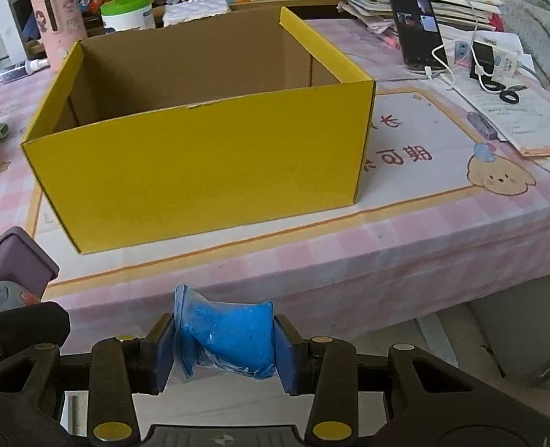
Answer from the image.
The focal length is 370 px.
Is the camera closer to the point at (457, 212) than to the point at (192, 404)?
yes
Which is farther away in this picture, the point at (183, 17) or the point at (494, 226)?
point at (183, 17)
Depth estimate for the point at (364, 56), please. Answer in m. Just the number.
0.564
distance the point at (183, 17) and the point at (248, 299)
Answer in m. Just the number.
0.539
